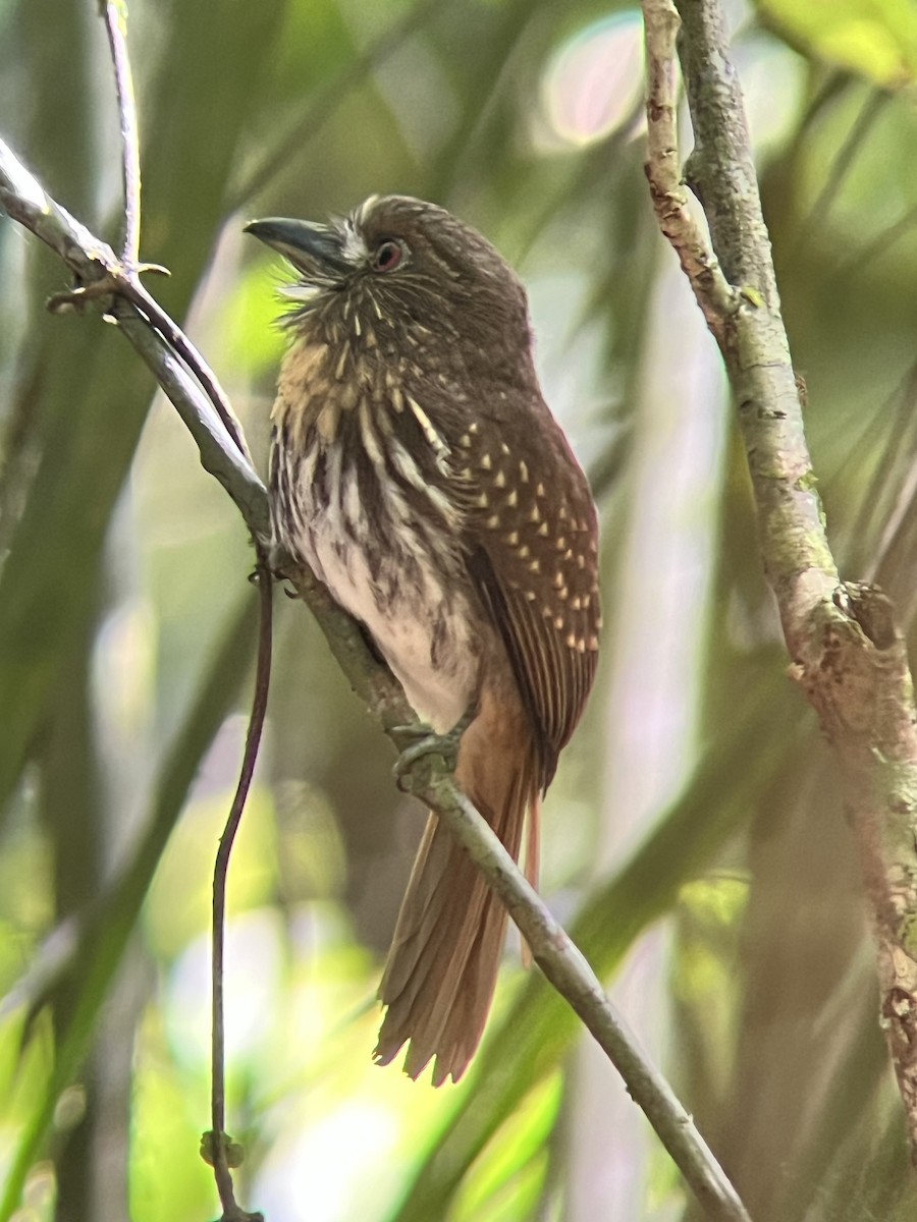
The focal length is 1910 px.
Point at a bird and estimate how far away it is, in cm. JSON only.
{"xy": [435, 556], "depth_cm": 35.6}
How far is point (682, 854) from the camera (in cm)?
38.9
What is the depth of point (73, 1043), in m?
0.39
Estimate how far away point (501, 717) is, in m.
0.38
